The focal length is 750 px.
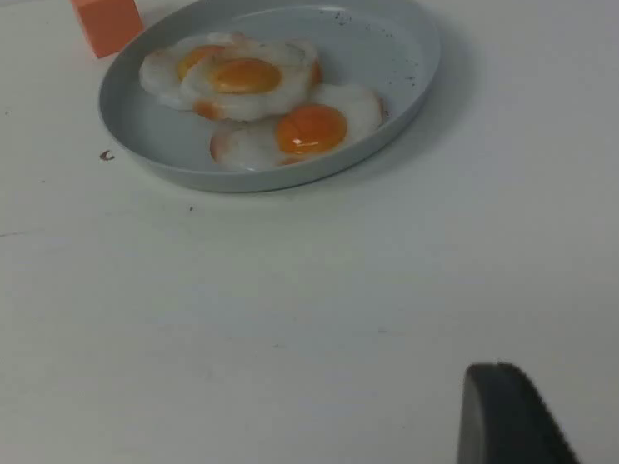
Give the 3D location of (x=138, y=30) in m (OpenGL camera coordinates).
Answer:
(-0.110, 0.130, -0.483)

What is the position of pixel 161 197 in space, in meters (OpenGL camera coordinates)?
(-0.074, 0.017, -0.374)

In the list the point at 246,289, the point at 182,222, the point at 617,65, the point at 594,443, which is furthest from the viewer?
the point at 617,65

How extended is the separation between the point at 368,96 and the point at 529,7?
12.9 cm

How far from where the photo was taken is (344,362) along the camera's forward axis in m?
0.288

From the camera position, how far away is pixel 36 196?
39.0cm

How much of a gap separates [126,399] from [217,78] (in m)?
0.183

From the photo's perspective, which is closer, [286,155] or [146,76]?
[286,155]

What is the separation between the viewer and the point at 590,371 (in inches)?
10.64

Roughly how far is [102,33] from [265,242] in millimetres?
217

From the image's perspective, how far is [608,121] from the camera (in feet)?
1.198

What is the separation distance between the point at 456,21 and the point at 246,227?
0.640ft

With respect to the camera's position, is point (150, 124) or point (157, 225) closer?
point (157, 225)

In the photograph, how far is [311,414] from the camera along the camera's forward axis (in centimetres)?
27.3

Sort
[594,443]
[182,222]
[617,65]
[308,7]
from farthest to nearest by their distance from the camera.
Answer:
1. [308,7]
2. [617,65]
3. [182,222]
4. [594,443]

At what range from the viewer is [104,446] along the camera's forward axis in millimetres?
276

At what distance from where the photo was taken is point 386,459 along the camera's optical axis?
257 millimetres

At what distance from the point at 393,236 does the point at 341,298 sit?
0.040 meters

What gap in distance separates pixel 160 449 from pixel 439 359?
10.7cm

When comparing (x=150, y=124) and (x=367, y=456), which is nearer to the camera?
(x=367, y=456)

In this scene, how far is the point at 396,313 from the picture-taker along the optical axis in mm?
301

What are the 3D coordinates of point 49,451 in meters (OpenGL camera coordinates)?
(-0.097, -0.082, -0.278)

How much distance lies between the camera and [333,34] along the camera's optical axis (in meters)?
0.451
